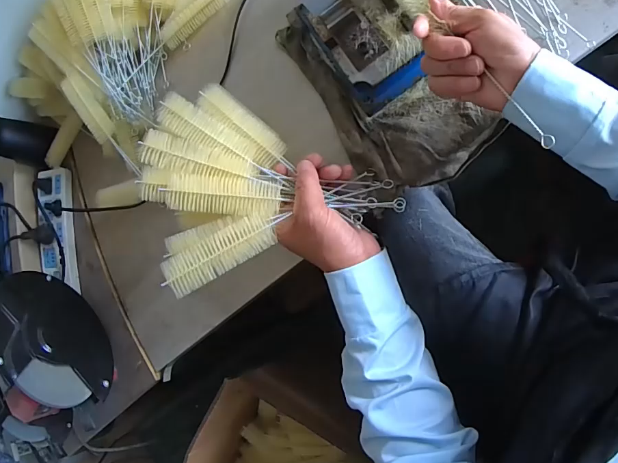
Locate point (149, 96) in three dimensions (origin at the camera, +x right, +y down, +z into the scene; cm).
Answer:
(-25.2, -18.4, 57.9)

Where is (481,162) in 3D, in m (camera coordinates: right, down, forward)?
(0.461, -0.185, 1.052)

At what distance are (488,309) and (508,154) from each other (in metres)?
0.670

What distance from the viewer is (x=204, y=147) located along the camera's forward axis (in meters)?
0.415

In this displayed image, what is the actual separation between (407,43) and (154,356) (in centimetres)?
57.8

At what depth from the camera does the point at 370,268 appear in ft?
1.296

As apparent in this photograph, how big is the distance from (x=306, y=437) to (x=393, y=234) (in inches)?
16.98

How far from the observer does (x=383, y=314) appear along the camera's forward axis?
391 millimetres

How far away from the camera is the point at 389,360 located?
1.285 feet

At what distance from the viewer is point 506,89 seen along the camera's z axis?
0.971 feet

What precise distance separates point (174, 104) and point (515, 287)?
448mm

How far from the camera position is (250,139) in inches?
17.05

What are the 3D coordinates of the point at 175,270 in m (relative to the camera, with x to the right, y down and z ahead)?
(-0.124, 0.037, 0.368)

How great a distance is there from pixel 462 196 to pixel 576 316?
68.0 cm

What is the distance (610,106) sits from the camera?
0.256m

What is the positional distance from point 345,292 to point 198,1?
448 mm

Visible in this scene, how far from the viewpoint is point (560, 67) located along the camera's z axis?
27.1 centimetres

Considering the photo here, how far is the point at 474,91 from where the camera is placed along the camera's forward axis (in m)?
0.318
